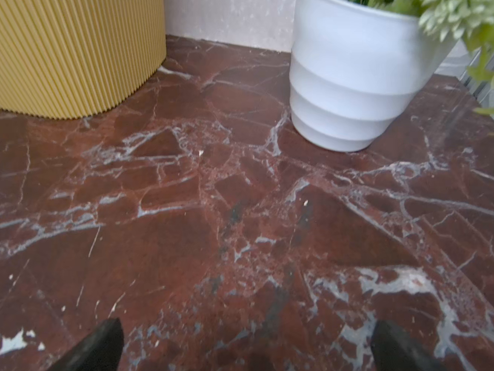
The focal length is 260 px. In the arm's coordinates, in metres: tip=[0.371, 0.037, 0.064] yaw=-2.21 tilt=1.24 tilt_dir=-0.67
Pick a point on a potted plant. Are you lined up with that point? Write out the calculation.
Potted plant: at (350, 42)
Where the gripper would land if lowered vertically: (232, 366)
Error right in the image ≈ 0.070 m
Error up in the image ≈ 0.153 m
Image right, in the arm's axes = (cos(yaw), sin(yaw)) = (cos(-2.21), sin(-2.21)) = (-0.597, -0.803)
Image up, in the arm's axes = (-sin(yaw), cos(yaw)) = (0.803, -0.597)
Move = error right × image right + error up × image up = 0.070 × (-0.597, -0.803) + 0.153 × (0.803, -0.597) = (0.081, -0.148) m
New position = tip + move = (0.371, 0.037) + (0.081, -0.148) = (0.452, -0.111) m
Length of the move = √(0.081² + (-0.148)²) = 0.169 m
Lined up (within 0.02 m)? 0.169 ≥ 0.02, so no
